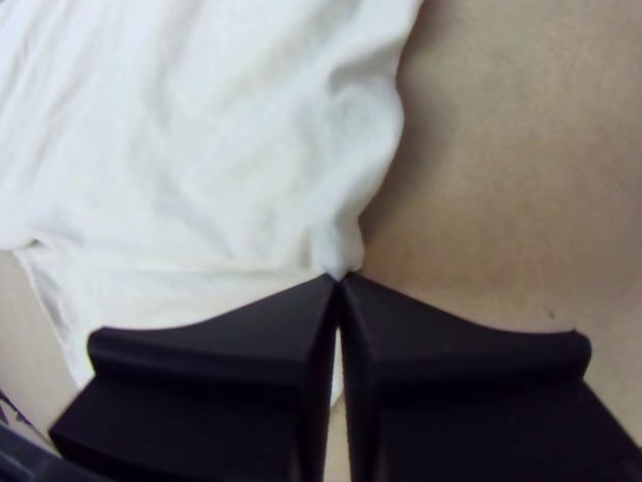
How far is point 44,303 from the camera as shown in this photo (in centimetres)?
18.1

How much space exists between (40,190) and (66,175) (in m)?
0.035

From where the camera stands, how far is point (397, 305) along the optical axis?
0.073 meters

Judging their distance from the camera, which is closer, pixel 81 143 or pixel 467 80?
pixel 467 80

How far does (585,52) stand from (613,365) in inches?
4.83

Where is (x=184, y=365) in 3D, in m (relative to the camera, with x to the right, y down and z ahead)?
(-0.016, 0.016, 0.040)

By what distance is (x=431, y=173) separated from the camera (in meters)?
0.109

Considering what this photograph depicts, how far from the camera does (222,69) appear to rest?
0.119m

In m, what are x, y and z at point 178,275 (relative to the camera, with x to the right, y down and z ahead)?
(-0.058, 0.016, 0.140)

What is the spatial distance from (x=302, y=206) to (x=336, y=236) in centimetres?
1.5

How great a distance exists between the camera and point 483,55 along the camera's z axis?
9.5 centimetres

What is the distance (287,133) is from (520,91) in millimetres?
78

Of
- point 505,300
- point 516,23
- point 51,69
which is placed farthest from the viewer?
point 51,69

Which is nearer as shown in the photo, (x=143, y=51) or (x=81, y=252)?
(x=143, y=51)

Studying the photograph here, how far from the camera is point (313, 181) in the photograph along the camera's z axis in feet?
0.367

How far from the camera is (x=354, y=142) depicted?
10.5 centimetres

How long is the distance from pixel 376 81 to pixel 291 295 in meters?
0.067

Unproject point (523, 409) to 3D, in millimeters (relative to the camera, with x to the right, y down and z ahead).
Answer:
(25, 22, 37)

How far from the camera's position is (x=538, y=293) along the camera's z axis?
0.108 meters

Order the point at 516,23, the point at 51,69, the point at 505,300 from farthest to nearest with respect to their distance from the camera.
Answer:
the point at 51,69 → the point at 505,300 → the point at 516,23

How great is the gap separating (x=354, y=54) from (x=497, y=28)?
0.050 meters

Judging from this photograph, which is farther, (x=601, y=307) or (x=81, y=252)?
(x=81, y=252)

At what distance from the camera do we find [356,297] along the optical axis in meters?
0.080
